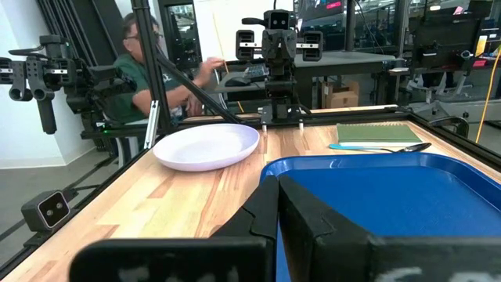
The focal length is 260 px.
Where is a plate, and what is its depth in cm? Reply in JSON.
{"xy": [204, 148], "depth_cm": 63.9}
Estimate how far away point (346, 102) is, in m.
3.35
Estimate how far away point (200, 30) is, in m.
2.88
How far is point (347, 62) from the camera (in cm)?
106.5
